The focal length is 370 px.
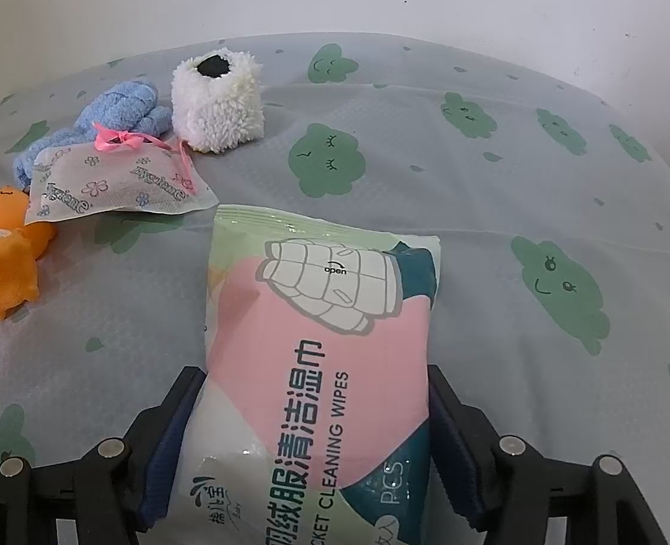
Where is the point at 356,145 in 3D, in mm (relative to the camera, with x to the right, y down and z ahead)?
(14, -77, 218)

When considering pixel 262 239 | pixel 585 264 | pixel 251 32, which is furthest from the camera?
pixel 251 32

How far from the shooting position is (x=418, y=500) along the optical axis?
77 mm

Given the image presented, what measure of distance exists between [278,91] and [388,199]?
0.495 ft

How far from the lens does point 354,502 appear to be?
75 mm

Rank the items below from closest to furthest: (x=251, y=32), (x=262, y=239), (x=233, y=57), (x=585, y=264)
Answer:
(x=262, y=239) < (x=585, y=264) < (x=233, y=57) < (x=251, y=32)

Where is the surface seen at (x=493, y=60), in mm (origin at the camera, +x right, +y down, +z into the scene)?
(177, -230, 332)

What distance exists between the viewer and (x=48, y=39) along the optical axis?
0.304 metres

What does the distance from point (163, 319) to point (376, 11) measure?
357 mm

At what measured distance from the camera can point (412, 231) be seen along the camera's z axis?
0.563ft

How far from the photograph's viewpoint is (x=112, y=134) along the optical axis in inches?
7.33

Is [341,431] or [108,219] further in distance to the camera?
[108,219]

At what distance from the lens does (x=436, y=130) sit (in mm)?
236

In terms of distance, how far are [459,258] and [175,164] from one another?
156mm

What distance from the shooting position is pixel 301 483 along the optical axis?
0.076m

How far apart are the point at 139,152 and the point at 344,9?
272 millimetres

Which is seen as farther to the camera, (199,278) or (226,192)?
(226,192)

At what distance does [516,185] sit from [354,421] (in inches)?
7.08

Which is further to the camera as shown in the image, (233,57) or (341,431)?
(233,57)

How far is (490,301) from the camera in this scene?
147 mm

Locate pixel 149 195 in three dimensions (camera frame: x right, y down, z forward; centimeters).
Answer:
(-9.1, -3.9, 16.6)

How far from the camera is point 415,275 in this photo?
127 mm

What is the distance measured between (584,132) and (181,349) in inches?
13.83
